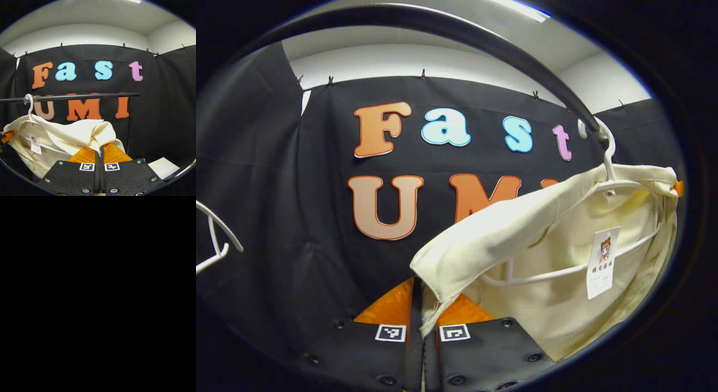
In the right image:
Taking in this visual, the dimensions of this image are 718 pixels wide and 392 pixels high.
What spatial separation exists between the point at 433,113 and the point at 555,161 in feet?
2.288

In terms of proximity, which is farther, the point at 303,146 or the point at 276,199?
the point at 303,146

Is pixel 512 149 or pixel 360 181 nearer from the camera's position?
pixel 360 181

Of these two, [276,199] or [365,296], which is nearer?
[276,199]

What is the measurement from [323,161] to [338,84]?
2.021 feet

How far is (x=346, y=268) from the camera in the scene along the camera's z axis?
2.140 feet

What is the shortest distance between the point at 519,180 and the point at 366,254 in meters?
0.813

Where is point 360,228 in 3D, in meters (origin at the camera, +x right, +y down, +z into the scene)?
(-0.412, 0.161, 0.652)

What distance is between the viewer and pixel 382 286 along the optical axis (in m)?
0.674

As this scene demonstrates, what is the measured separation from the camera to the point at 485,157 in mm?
797

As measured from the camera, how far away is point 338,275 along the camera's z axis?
61.9 cm

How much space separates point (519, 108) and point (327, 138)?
1.085 m

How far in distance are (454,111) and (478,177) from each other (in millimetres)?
404

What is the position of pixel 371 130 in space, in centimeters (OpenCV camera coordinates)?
(-38.5, -35.5, 68.9)

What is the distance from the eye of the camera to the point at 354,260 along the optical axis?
657 mm

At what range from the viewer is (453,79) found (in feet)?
2.770

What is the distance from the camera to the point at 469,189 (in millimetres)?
756

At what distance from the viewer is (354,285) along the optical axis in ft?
2.173

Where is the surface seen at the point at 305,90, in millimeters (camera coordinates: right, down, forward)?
(-928, -825, 601)

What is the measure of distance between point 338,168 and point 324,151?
0.146 metres

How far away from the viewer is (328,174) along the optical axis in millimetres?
655
